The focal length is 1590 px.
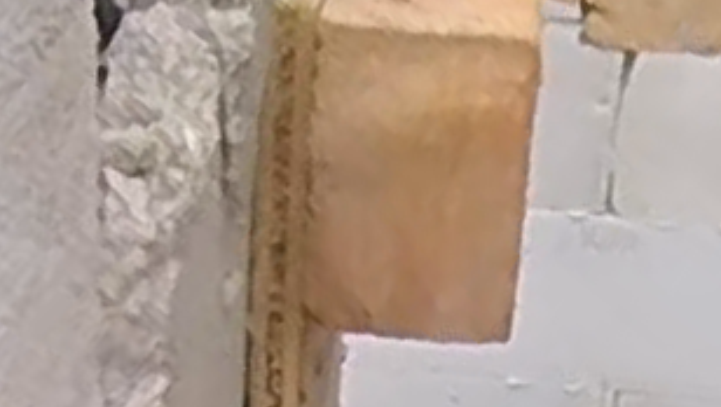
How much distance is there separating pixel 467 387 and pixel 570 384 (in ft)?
0.407

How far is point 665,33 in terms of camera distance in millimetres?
288

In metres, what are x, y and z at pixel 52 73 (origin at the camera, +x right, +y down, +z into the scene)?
(-0.030, -0.013, 0.159)

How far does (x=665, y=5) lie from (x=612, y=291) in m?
1.484

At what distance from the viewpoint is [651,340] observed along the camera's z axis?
1.768m

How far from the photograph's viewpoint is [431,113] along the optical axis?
0.870 feet

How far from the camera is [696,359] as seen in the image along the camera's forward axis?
1758 mm

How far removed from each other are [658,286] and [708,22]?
1468 millimetres

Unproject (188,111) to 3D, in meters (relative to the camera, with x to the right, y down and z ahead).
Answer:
(-0.022, -0.012, 0.211)

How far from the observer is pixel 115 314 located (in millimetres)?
194

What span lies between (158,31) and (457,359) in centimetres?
168.4

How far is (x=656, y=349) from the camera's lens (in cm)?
177.4

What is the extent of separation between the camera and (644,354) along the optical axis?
1.783 meters

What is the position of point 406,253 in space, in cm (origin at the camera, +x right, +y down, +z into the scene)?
(0.8, 0.9, 27.3)

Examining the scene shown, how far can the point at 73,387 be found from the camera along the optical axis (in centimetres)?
19.4

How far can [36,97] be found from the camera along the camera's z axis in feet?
0.504
